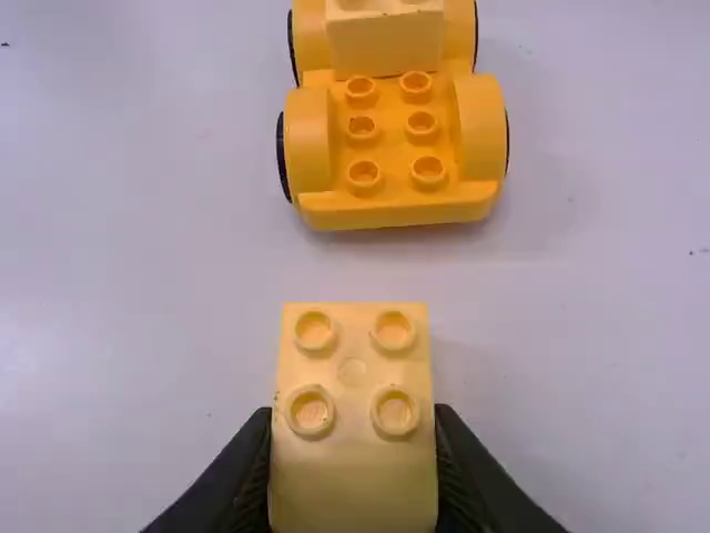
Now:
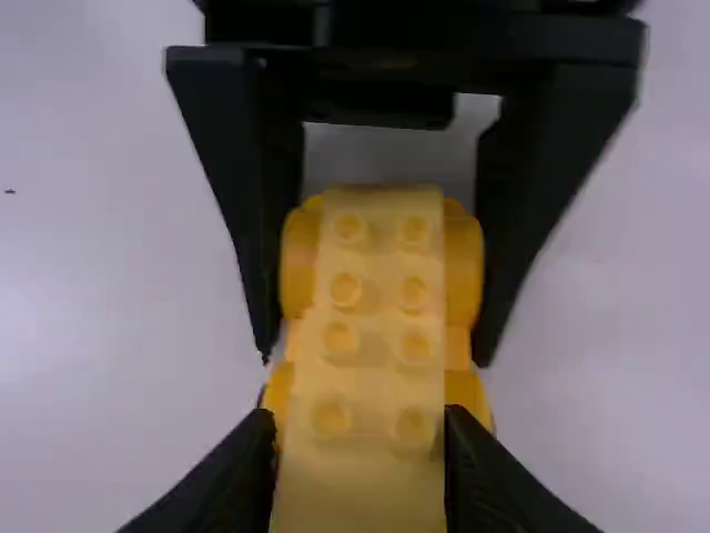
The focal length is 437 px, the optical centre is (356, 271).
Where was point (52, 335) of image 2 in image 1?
[37, 137]
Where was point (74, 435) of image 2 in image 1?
[49, 203]
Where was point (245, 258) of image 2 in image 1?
moved
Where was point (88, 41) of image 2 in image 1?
out of view
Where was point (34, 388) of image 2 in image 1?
[17, 173]
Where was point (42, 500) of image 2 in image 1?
[16, 249]
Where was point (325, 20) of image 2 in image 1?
out of view
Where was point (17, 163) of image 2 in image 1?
[16, 26]
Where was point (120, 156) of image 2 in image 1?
[108, 15]
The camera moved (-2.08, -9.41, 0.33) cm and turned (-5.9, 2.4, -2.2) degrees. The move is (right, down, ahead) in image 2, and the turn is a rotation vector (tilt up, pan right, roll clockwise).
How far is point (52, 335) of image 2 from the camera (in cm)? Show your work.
In image 1: (37, 137)
Lens distortion: small
Corrected for the turn = (37, 137) rotated by (5.9, -2.4, 2.2) degrees = (1, 67)
Parallax in y = 67 - 335 = -268 px
Pixels from centre = 67 - 271 = -204 px
Depth = (focal length · move down - pixels from centre · move ahead) / parallax = (437 · (-9.41) - (-204) · 0.33) / (-268) = (-4112.17 - (-67.32)) / (-268) = -4044.85 / (-268) = 15.1 cm
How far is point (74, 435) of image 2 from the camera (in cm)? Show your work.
In image 1: (49, 203)
Lens distortion: small
Corrected for the turn = (49, 203) rotated by (5.9, -2.4, 2.2) degrees = (17, 140)
Parallax in y = 140 - 435 = -295 px
Pixels from centre = 140 - 271 = -131 px
Depth = (focal length · move down - pixels from centre · move ahead) / parallax = (437 · (-9.41) - (-131) · 0.33) / (-295) = (-4112.17 - (-43.23)) / (-295) = -4068.94 / (-295) = 13.8 cm
